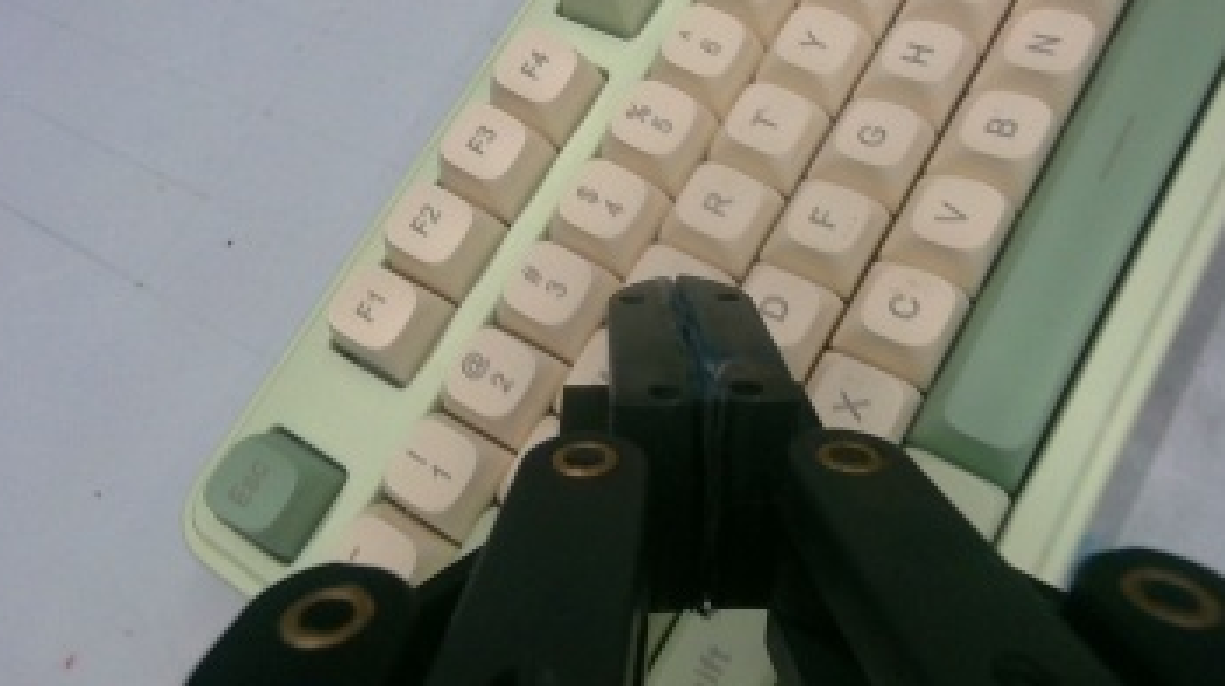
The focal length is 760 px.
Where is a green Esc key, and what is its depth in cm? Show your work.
Position in the image: (264, 488)
Endpoints: (226, 458), (319, 520)
Apparent size = √((319 − 226)² + (520 − 458)²) = 112 px
Physical size ≈ 1.9 cm
Depth = focal length × physical size / apparent size = 760 × 1.9 / 112 = 12.9 cm
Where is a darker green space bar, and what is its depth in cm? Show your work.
Position in the image: (1079, 236)
Endpoints: (1038, 183), (1138, 234)
Apparent size = √((1138 − 1038)² + (234 − 183)²) = 112 px
Physical size ≈ 1.8 cm
Depth = focal length × physical size / apparent size = 760 × 1.8 / 112 = 12.2 cm
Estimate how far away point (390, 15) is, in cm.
21.9
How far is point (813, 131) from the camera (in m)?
0.140
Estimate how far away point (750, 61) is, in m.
0.146
